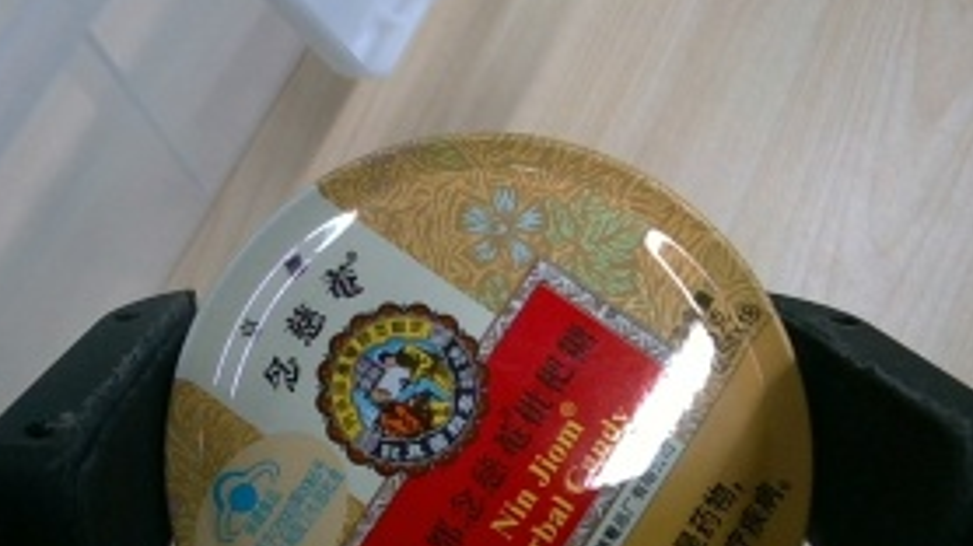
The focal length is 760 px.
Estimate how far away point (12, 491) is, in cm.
6.6
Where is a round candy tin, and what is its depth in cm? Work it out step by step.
Position in the image: (491, 414)
Edges: (173, 423), (806, 423)
Span in pixels = 806 − 173 = 633 px
True span ≈ 6.6 cm
Depth = focal length × true span ÷ span in pixels = 760 × 6.6 ÷ 633 = 7.9 cm
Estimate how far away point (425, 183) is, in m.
0.080
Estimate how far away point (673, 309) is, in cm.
7.8
